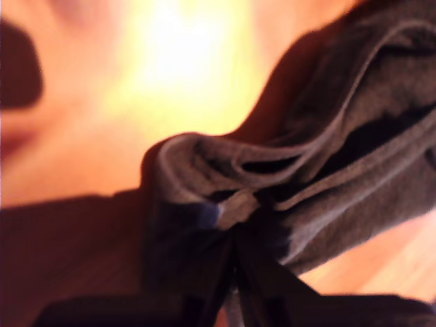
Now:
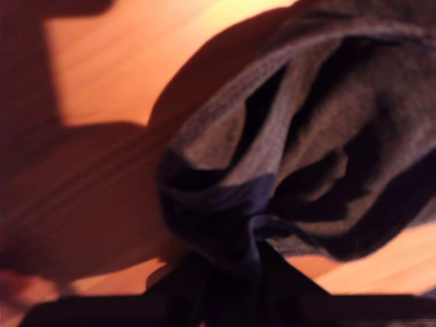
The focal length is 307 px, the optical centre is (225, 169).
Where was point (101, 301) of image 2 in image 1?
on the gripper
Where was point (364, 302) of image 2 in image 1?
on the gripper
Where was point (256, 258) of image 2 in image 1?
on the gripper
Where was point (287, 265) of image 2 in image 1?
on the gripper
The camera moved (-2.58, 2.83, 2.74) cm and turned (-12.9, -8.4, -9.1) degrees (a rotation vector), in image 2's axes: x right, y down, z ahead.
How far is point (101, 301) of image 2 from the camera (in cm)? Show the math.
In image 1: it moves with the camera, so can't triangulate
Depth: about 5.7 cm
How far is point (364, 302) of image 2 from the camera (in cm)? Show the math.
In image 1: it moves with the camera, so can't triangulate
Depth: about 5.5 cm
